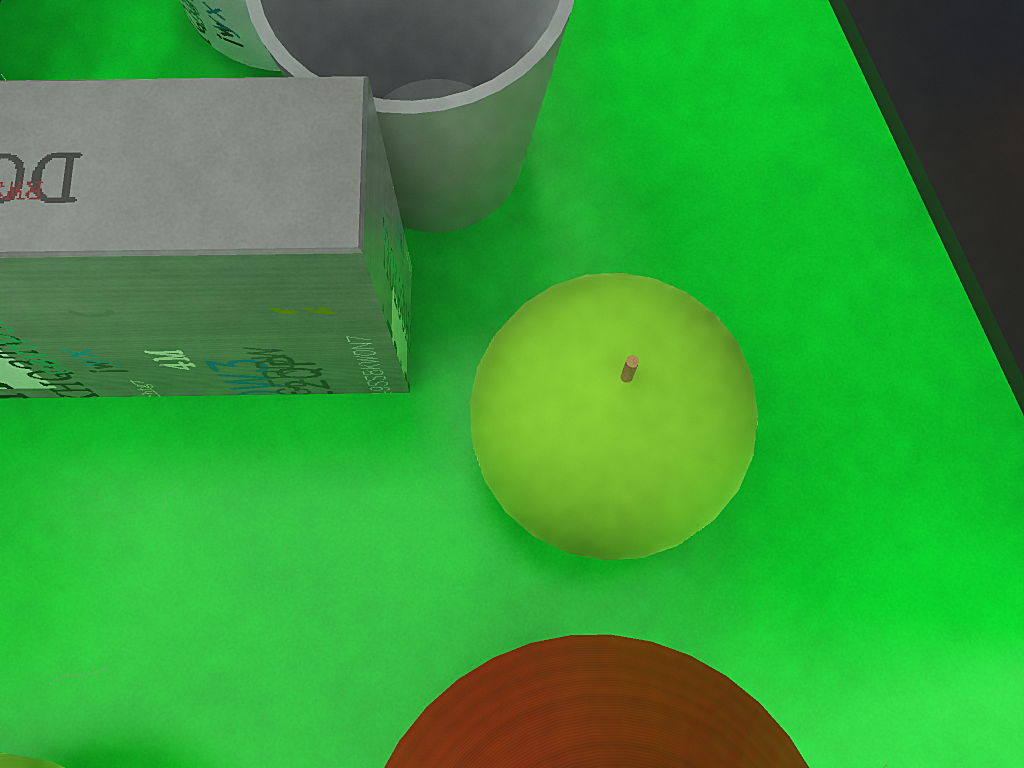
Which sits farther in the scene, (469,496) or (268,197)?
(469,496)

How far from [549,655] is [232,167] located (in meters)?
0.11

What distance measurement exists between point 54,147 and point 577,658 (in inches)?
5.24

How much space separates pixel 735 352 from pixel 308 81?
104mm

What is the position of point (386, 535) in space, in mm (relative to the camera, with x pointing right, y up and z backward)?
(-32, -39, -254)

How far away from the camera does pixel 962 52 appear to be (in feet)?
0.94

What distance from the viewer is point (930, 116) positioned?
0.28 metres

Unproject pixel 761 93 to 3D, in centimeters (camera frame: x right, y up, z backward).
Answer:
(7.3, 8.5, -29.2)

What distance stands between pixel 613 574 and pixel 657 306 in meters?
0.08

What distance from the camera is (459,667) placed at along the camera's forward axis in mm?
244

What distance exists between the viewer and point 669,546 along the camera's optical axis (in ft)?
0.72

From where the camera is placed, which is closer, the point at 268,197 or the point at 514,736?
the point at 514,736

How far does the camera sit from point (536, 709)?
0.12 m

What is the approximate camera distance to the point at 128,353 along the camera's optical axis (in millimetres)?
229

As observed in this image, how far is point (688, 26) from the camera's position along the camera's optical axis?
29.8 centimetres

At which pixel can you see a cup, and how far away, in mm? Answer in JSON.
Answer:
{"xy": [431, 58], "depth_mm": 280}

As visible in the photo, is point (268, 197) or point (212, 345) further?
point (212, 345)

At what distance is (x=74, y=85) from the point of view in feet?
0.61
